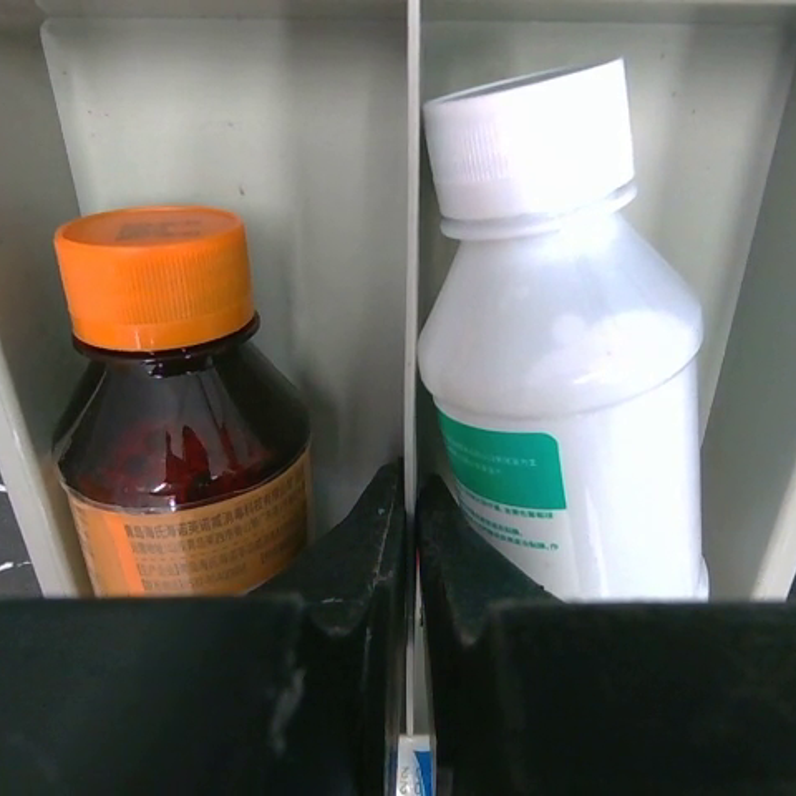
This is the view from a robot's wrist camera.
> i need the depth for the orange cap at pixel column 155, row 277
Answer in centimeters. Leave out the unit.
9.8
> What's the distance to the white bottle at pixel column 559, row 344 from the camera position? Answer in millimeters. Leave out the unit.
110
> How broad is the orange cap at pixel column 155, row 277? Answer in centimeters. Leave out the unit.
2.8
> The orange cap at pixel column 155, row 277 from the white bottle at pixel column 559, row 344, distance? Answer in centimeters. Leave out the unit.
6.6
